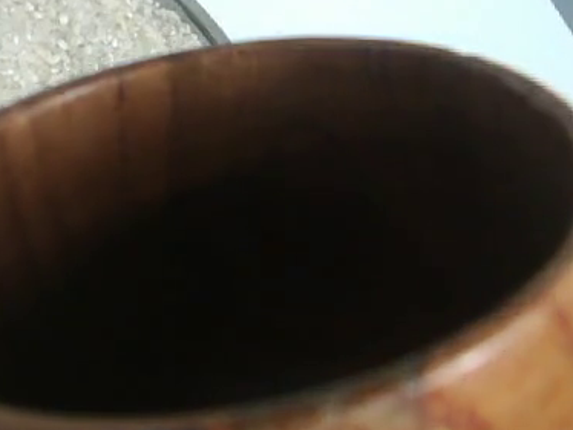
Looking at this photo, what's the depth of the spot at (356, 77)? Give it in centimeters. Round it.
10
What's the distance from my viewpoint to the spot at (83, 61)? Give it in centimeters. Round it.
26
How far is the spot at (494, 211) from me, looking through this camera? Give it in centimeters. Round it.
9
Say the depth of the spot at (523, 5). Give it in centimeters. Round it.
44
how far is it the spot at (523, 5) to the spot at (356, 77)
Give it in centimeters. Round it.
38
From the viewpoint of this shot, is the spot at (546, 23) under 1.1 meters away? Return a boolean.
True
